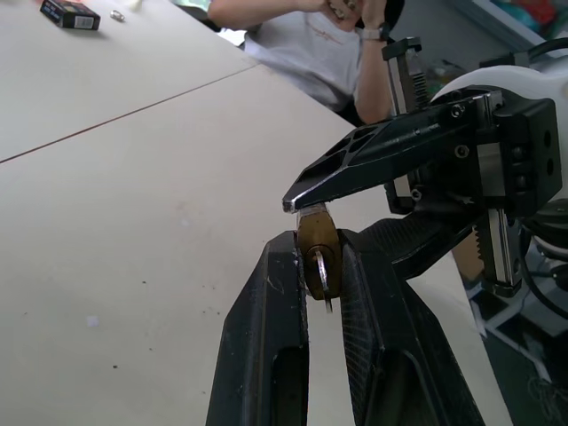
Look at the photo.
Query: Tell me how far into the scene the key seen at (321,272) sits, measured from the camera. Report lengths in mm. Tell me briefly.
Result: Maybe 87 mm.
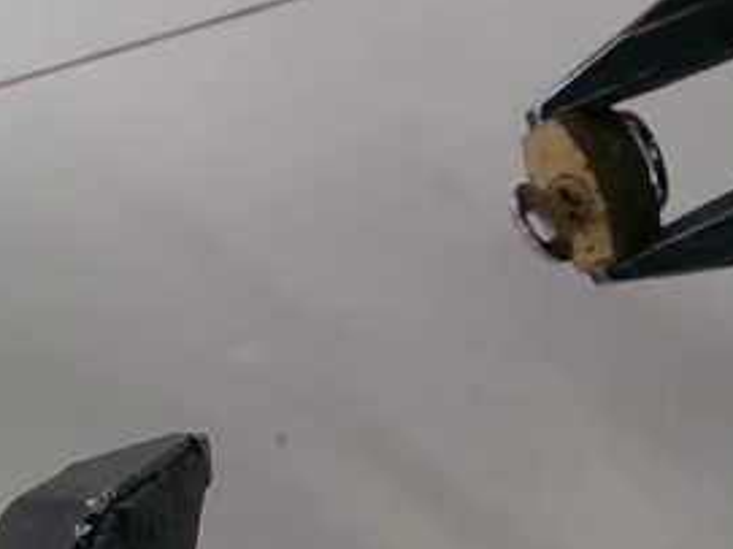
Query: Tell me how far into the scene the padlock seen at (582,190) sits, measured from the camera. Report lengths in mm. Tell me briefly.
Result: Maybe 169 mm.
